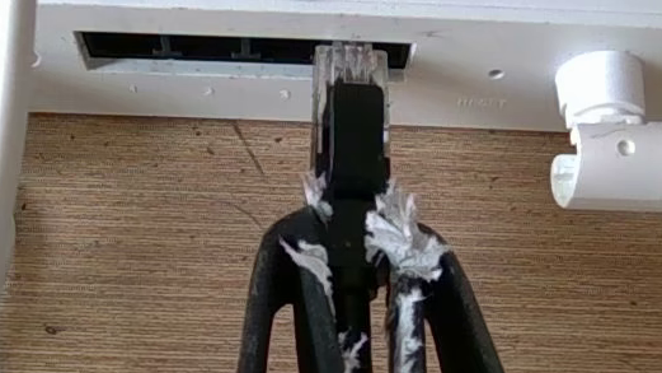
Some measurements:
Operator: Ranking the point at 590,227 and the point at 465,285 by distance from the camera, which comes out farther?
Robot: the point at 590,227
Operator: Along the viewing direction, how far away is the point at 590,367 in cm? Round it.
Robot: 14 cm
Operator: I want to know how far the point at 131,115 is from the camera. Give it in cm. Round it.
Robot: 16 cm
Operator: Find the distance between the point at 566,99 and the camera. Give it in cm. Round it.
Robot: 14 cm
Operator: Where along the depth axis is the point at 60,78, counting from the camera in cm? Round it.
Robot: 15 cm
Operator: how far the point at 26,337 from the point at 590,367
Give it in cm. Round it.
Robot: 10 cm
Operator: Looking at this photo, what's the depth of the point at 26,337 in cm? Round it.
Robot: 14 cm
